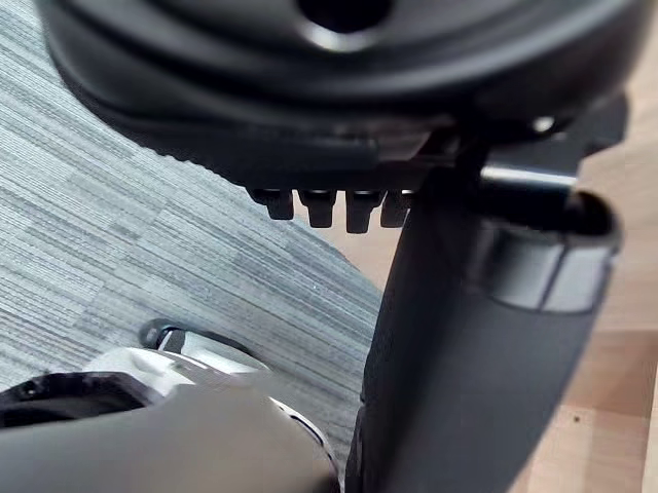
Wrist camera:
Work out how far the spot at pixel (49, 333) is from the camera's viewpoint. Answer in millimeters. ~477 mm
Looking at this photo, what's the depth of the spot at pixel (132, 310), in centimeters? ~52.4 cm
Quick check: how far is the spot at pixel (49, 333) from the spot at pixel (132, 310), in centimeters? ~11.4 cm
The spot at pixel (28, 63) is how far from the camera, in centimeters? ~52.8 cm
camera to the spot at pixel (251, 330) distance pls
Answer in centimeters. ~59.1 cm
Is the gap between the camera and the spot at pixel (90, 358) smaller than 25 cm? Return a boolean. false
